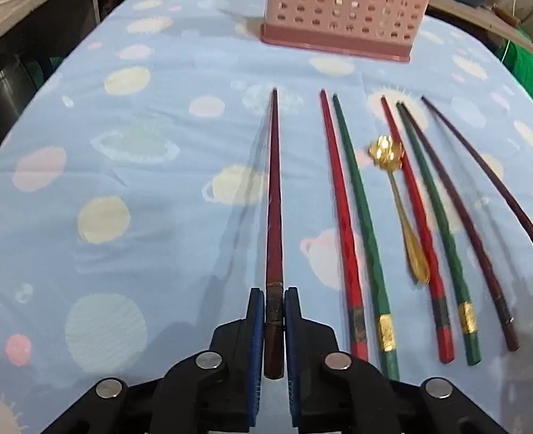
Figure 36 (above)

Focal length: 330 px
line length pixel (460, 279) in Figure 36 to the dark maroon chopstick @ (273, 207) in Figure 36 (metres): 0.130
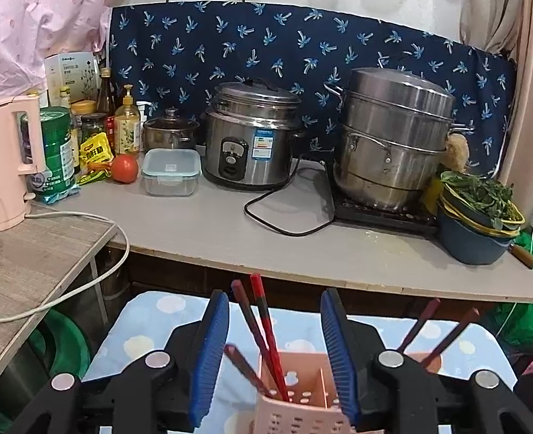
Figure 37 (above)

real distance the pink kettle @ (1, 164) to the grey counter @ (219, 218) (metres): 0.485
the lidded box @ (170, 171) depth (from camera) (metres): 0.748
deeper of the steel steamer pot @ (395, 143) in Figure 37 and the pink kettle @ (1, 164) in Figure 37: steel steamer pot
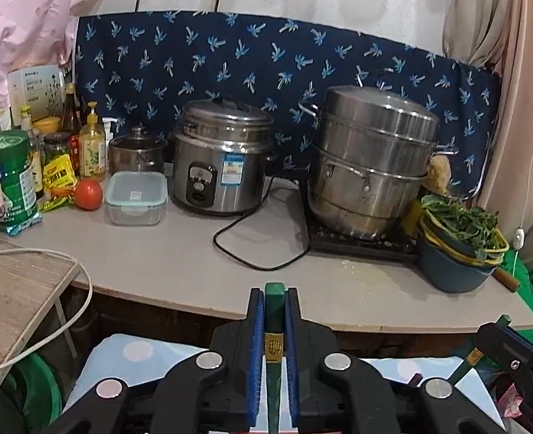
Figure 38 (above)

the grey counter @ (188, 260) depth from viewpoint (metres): 0.639
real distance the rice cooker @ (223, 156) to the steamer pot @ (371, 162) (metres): 0.329
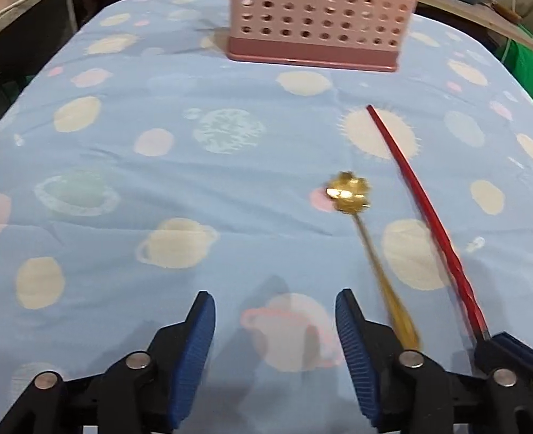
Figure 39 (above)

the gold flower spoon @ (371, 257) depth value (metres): 0.184
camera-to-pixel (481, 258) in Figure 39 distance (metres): 0.187
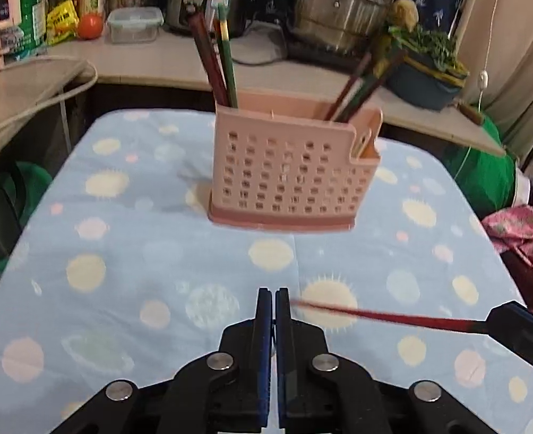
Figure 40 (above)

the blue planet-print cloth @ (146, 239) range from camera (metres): 0.350
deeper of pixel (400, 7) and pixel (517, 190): pixel (517, 190)
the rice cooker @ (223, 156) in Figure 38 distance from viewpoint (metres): 0.731
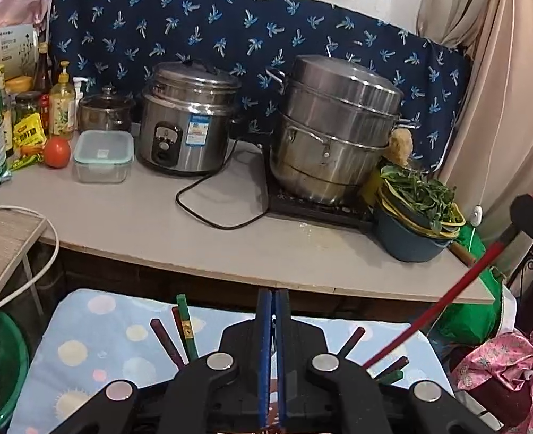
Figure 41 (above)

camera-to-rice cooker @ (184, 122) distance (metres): 0.721
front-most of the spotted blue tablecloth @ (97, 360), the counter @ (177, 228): spotted blue tablecloth
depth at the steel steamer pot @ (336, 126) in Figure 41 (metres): 0.671
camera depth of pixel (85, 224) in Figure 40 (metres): 0.346
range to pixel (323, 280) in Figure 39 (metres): 0.174
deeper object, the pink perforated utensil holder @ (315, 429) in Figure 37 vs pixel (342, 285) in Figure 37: pixel (342, 285) in Figure 37
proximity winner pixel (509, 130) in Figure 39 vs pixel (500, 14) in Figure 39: pixel (509, 130) in Figure 39
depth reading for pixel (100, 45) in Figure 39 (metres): 0.319
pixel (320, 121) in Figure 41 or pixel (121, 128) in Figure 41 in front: pixel (320, 121) in Figure 41
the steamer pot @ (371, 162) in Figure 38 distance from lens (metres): 0.650
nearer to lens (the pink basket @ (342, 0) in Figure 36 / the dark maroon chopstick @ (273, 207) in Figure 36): dark maroon chopstick
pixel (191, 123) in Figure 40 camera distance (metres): 0.543
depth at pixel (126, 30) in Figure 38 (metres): 0.849
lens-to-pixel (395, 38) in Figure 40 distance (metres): 0.691
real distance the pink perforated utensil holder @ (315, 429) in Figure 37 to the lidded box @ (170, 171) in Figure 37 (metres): 0.641
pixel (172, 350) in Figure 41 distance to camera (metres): 0.242
